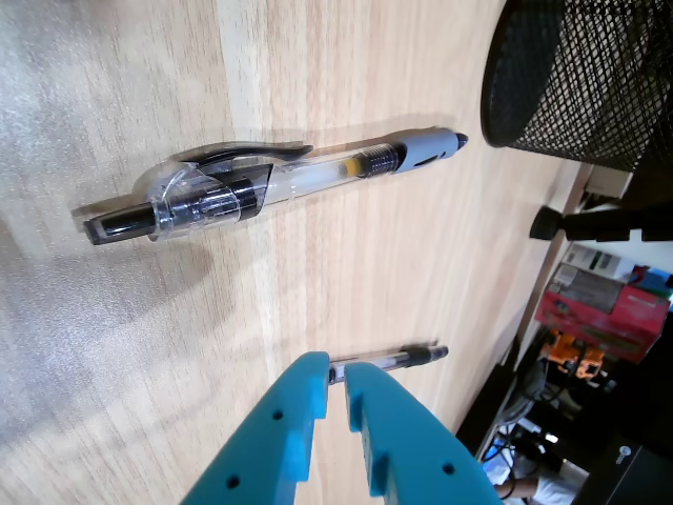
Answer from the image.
Relative to pixel x=282, y=94, pixel x=430, y=187 is further back by 0.10 metres.
Relative to pixel x=63, y=158, pixel x=232, y=87 is further back by 0.02 metres.
